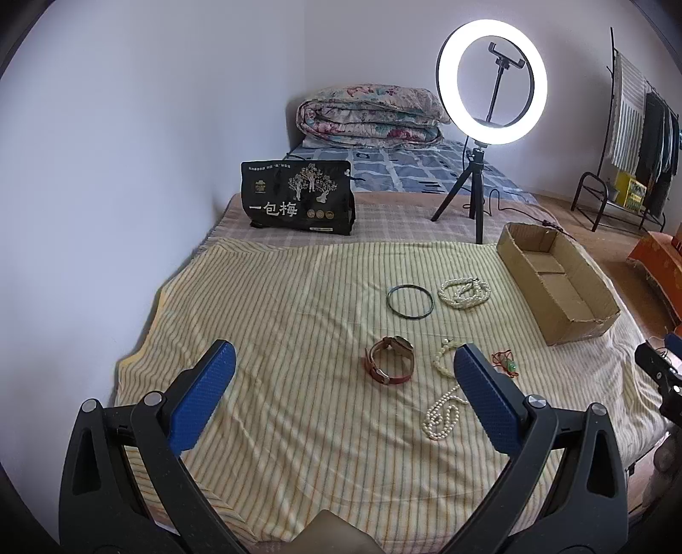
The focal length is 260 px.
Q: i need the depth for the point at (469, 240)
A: Roughly 51.4 centimeters from the viewpoint.
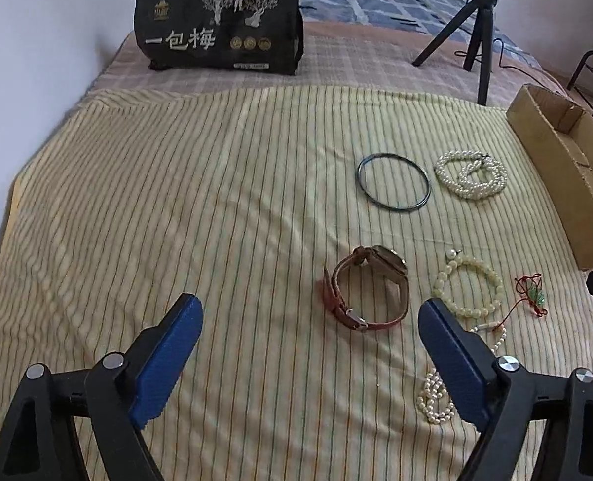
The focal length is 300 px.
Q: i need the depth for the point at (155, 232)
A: Roughly 22.8 centimeters from the viewpoint.
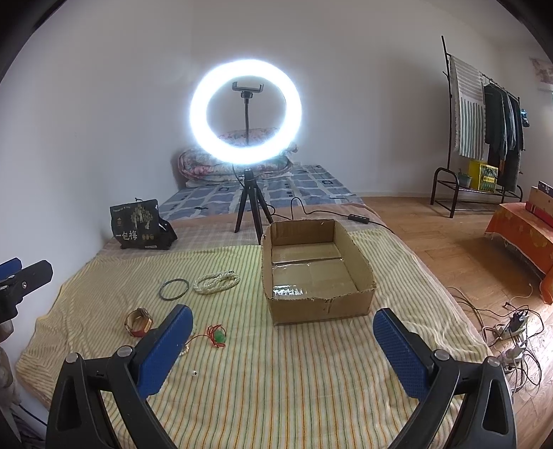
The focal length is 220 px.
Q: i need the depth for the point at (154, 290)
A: Roughly 40.7 centimeters from the viewpoint.
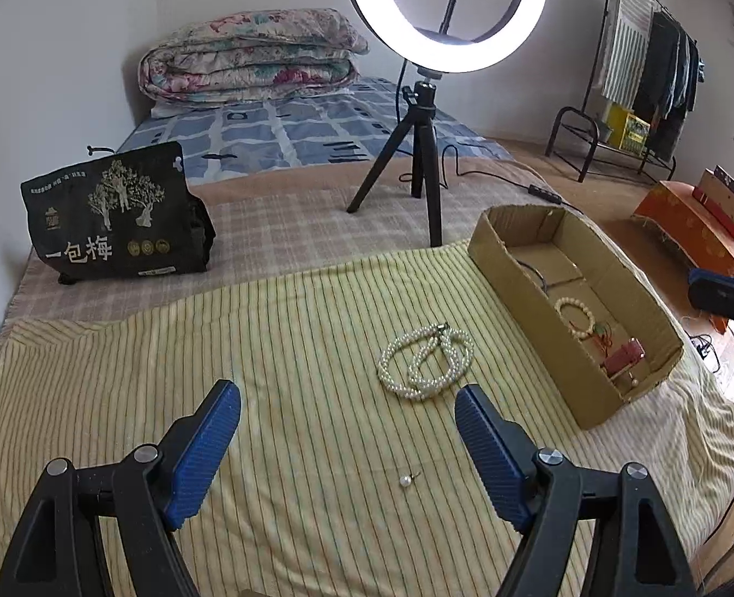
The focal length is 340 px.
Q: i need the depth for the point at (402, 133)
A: Roughly 36.4 centimeters from the viewpoint.
